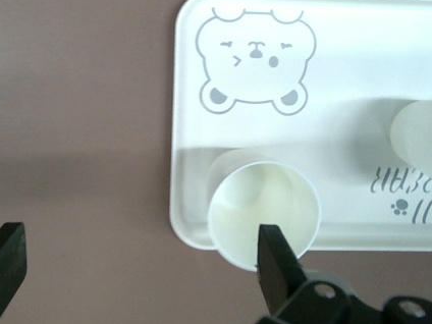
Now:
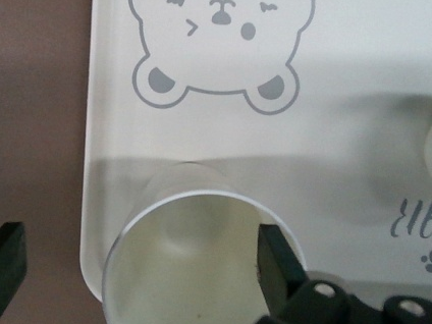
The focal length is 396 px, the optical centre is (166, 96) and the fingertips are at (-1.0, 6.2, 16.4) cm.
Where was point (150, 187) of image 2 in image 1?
[214, 167]
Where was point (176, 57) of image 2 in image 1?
[228, 80]
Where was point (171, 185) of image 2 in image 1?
[230, 165]
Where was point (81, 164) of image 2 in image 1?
[169, 153]
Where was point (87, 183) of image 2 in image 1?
[174, 165]
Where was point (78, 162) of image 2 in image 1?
[166, 151]
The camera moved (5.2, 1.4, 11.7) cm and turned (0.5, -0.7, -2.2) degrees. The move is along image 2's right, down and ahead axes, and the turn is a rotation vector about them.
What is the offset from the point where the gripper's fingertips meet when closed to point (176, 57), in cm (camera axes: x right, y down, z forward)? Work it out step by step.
Same point in image 1: (228, 80)
Lens distortion: small
Corrected for the turn = (228, 80) rotated by (-0.5, 0.7, 2.2) degrees = (233, 86)
Parallax in x = 233 - 176 = 57 px
Pixels from centre = 233 - 166 = 67 px
Depth = (focal length · move right - pixels from centre · move ahead) / parallax = (396 · 5.2 - 67 · 11.7) / 57 = (2059.2 - 783.9) / 57 = 1275.3 / 57 = 22.4 cm
Right of the camera = (x - centre x) · depth / focal length = (176 - 166) · 22.4 / 396 = 0.6 cm
Down from the camera = (y - centre y) · depth / focal length = (57 - 96) · 22.4 / 396 = -2.2 cm
Offset = (right, down, depth) - fingertips = (0.6, -2.2, 22.4) - (-1.0, 6.2, 16.4) = (1.6, -8.4, 6.0) cm
Is that point where the fingertips would close? no
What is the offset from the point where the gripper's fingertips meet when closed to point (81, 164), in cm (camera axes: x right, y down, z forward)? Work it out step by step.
Same point in image 1: (169, 153)
Lens distortion: small
Corrected for the turn = (169, 153) rotated by (-0.5, 0.7, 2.2) degrees = (172, 157)
Parallax in x = 172 - 81 = 91 px
Pixels from centre = 172 - 166 = 6 px
Depth = (focal length · move right - pixels from centre · move ahead) / parallax = (396 · 5.2 - 6 · 11.7) / 91 = (2059.2 - 70.2) / 91 = 1989 / 91 = 21.9 cm
Right of the camera = (x - centre x) · depth / focal length = (81 - 166) · 21.9 / 396 = -4.7 cm
Down from the camera = (y - centre y) · depth / focal length = (164 - 96) · 21.9 / 396 = 3.8 cm
Offset = (right, down, depth) - fingertips = (-4.7, 3.8, 21.9) - (-1.0, 6.2, 16.4) = (-3.7, -2.4, 5.5) cm
Is that point where the fingertips would close? no
